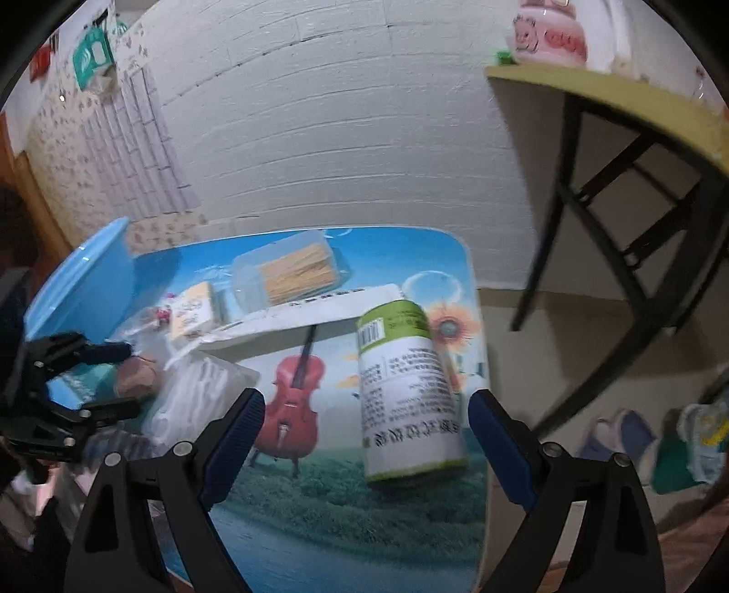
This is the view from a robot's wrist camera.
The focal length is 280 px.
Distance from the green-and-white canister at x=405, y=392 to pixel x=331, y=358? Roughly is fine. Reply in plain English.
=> A straight line from pixel x=331, y=358 to the green-and-white canister at x=405, y=392 would be 85 mm long.
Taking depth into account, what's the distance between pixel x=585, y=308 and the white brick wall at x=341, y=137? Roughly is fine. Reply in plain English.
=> Between pixel x=585, y=308 and the white brick wall at x=341, y=137, the distance is 988 mm.
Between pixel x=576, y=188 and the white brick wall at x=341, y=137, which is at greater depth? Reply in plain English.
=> Given pixel x=576, y=188 and the white brick wall at x=341, y=137, the farther one from the lens is the white brick wall at x=341, y=137.
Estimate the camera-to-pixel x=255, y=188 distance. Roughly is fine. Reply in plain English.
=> Along the camera's viewing axis, pixel x=255, y=188 is 733 mm out.
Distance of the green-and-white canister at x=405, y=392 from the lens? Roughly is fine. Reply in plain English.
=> Relative to the camera, the green-and-white canister at x=405, y=392 sits at a depth of 117 mm.
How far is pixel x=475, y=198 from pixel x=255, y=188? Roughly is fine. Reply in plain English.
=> The vector from pixel x=475, y=198 to pixel x=255, y=188 has a length of 630 mm.
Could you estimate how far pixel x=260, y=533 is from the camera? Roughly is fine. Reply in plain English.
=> In this image, the depth of pixel x=260, y=533 is roughly 111 mm.
